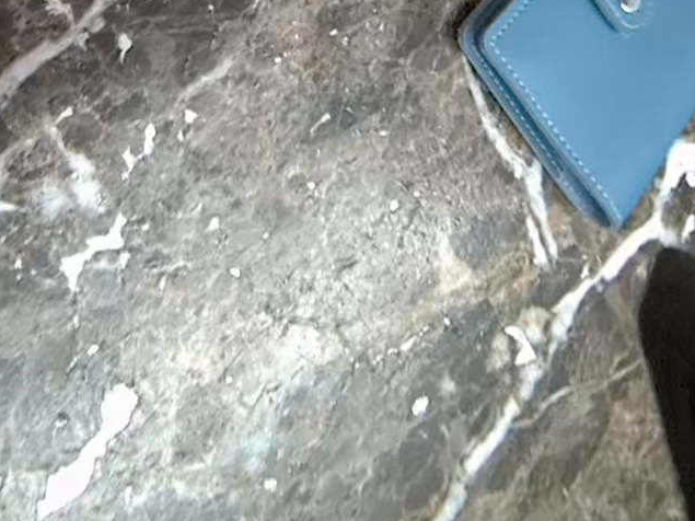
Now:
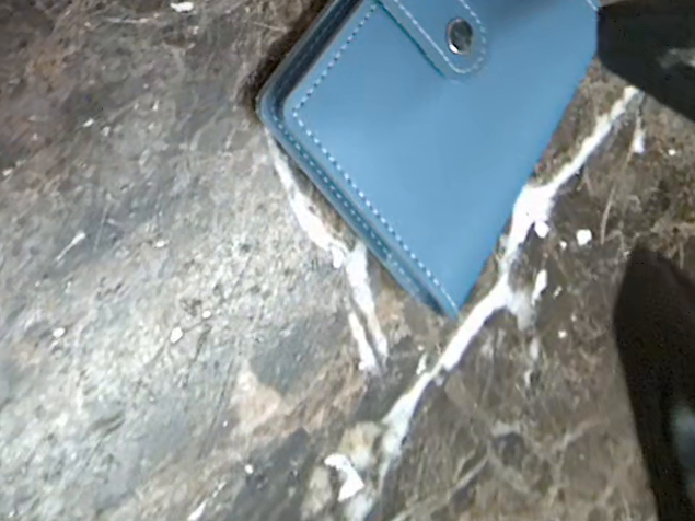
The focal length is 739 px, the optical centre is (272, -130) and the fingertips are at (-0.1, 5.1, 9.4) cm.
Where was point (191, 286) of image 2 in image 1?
[406, 170]
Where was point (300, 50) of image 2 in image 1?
out of view
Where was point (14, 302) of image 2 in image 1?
[281, 157]
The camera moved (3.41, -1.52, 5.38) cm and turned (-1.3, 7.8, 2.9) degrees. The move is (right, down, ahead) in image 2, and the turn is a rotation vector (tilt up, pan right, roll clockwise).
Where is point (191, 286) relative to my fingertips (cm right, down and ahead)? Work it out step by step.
In image 1: (406, 170)
Lens distortion: small
Corrected for the turn = (406, 170) rotated by (1.3, -7.8, -2.9) degrees = (317, 141)
Shift in y = 141 - 286 = -145 px
Pixels from centre = 141 - (-130) = 271 px
Depth = (focal length * move down - pixels from centre * move ahead) / shift = (739 * (-1.52) - 271 * 5.38) / (-145) = (-1123.28 - 1457.98) / (-145) = -2581.26 / (-145) = 17.8 cm
Right of the camera ~ -1.9 cm
Down from the camera ~ 9.4 cm
From the fingertips = (right, down, depth) - fingertips = (-1.9, 9.4, 17.8) - (-0.1, 5.1, 9.4) = (-1.8, 4.3, 8.4) cm
If I closed now, would that point be between the fingertips? no
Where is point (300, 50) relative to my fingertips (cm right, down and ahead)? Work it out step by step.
In image 1: out of view, so can't triangulate
Depth by eye ~ 20.1 cm
Right of the camera ~ 0.8 cm
Down from the camera ~ 4.6 cm
From the fingertips = (right, down, depth) - fingertips = (0.8, 4.6, 20.1) - (-0.1, 5.1, 9.4) = (0.9, -0.5, 10.7) cm
If I closed now, would that point be between the fingertips? no
